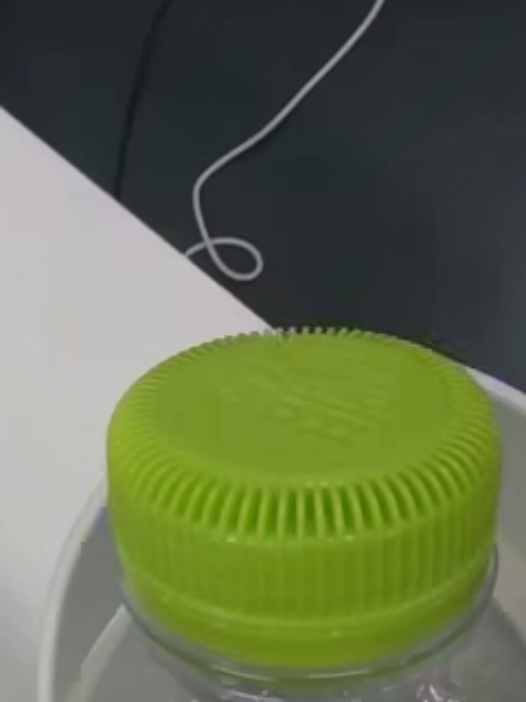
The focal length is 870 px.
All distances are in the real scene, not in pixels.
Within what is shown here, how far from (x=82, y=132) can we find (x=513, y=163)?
2.475 ft

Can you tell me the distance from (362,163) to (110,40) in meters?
0.556

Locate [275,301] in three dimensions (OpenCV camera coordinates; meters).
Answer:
(0.021, -0.073, 1.389)

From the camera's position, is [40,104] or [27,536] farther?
[40,104]

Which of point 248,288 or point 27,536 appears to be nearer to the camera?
point 27,536

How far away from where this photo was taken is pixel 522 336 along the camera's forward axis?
125.6 centimetres

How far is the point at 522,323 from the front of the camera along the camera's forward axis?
1.262m

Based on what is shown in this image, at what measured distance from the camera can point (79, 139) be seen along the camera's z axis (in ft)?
5.286

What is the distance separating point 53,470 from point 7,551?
62mm

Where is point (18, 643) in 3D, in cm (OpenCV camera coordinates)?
(-15.8, 18.8, 54.4)

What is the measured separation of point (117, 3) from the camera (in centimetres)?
169.1

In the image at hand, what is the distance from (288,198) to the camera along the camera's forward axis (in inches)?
56.97

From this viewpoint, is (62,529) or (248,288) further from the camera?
(248,288)

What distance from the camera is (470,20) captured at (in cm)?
146.6

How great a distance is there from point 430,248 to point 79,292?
0.836 meters

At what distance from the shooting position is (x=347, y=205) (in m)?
1.412

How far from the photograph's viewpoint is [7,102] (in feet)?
5.539
